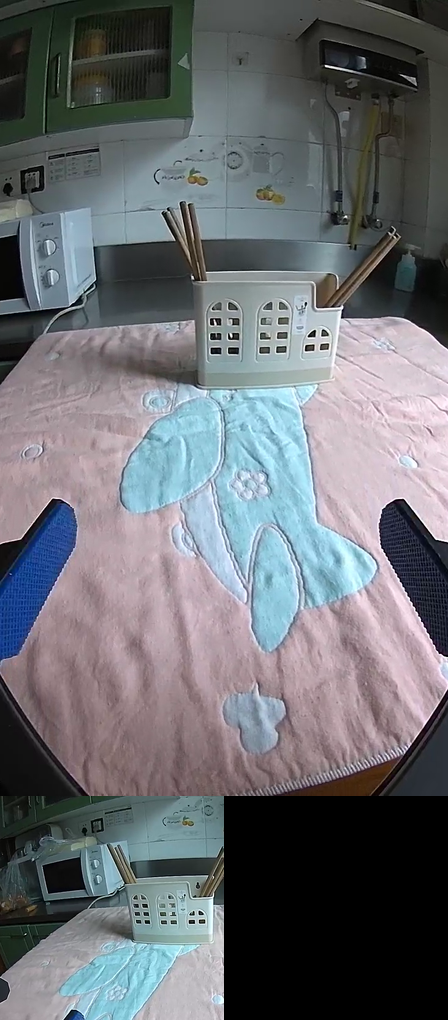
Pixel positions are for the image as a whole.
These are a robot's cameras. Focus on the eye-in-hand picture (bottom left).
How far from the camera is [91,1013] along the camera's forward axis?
0.334 metres

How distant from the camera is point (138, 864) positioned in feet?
4.386

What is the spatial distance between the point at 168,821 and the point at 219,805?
302mm

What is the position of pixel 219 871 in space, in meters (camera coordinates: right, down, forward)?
(0.196, -0.074, 0.383)

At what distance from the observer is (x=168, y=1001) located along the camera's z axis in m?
0.320

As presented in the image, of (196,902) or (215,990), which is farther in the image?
(196,902)

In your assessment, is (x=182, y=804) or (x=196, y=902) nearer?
(x=196, y=902)

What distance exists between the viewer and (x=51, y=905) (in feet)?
3.948

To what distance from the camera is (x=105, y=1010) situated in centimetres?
33.6

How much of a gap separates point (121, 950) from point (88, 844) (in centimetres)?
90.0

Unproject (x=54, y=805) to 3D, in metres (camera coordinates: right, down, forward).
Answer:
(-0.339, -0.553, 1.101)

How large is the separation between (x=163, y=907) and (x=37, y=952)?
0.372 meters

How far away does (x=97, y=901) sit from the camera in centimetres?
102.4

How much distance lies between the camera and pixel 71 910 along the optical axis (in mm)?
1005

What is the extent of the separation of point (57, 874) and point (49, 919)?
0.848ft

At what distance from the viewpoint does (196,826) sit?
1.135m

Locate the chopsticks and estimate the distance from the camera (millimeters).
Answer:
(219, 870), 382 millimeters

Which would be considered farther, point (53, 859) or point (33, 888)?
point (33, 888)
